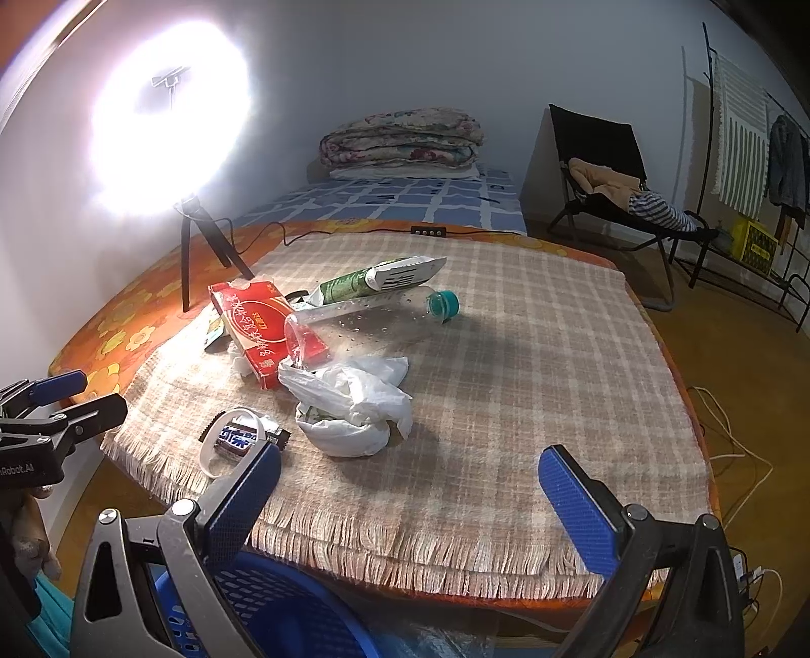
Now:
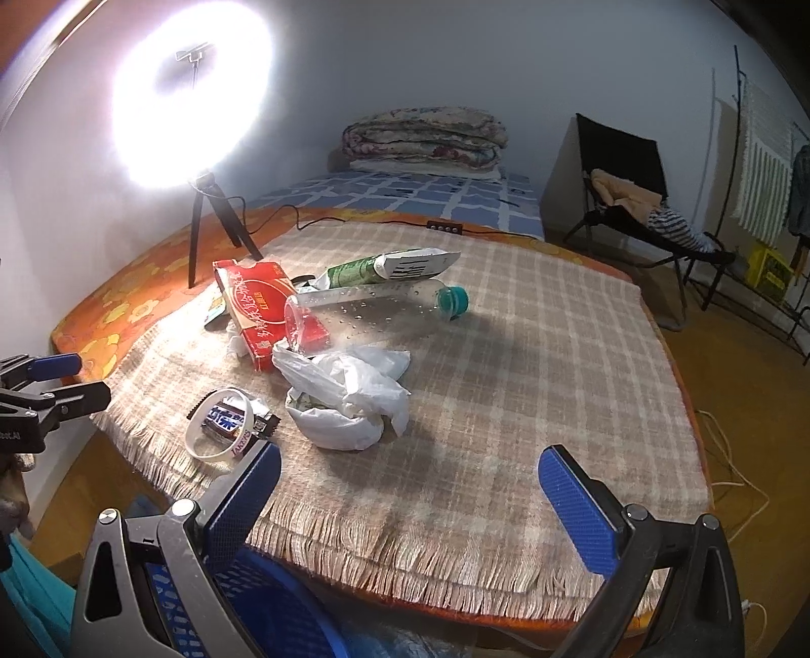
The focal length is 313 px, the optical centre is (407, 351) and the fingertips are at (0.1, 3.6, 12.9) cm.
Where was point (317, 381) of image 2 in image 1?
[323, 394]
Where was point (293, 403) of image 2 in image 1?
[303, 417]
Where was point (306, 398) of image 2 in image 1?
[314, 411]
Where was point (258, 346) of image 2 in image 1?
[262, 365]
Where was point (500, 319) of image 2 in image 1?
[491, 317]
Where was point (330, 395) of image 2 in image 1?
[337, 406]
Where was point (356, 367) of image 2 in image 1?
[359, 377]
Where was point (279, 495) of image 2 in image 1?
[297, 505]
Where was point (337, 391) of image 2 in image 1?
[343, 402]
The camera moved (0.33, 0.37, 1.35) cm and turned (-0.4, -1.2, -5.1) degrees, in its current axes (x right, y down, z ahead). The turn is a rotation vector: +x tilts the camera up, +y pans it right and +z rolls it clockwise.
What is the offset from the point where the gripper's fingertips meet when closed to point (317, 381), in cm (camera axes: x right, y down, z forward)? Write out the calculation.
In image 1: (323, 394)
Lens distortion: too large to triangulate
Estimated depth ≈ 21.1 cm
Right of the camera ≈ -6.3 cm
Down from the camera ≈ 2.1 cm
From the fingertips = (right, down, depth) - fingertips = (-6.3, 2.1, 21.1) - (0.1, 3.6, 12.9) = (-6.4, -1.5, 8.2) cm
Would closing now pinch that exact spot? no
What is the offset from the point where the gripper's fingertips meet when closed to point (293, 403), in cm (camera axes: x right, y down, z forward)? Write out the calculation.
In image 1: (303, 417)
Lens distortion: small
Corrected for the turn = (303, 417) rotated by (0.4, 1.2, 5.1) degrees = (305, 405)
Parallax in x = 305 - 293 = 12 px
Pixels from centre = 305 - 407 = -102 px
Depth = (focal length · move right - pixels from centre · move ahead) / parallax = (313 · 0.33 - (-102) · 1.35) / 12 = (103.29 - (-137.7)) / 12 = 240.99 / 12 = 20.1 cm
Right of the camera ≈ -7.8 cm
Down from the camera ≈ 3.5 cm
From the fingertips = (right, down, depth) - fingertips = (-7.8, 3.5, 20.1) - (0.1, 3.6, 12.9) = (-7.9, -0.1, 7.2) cm
Would closing now pinch that exact spot? no
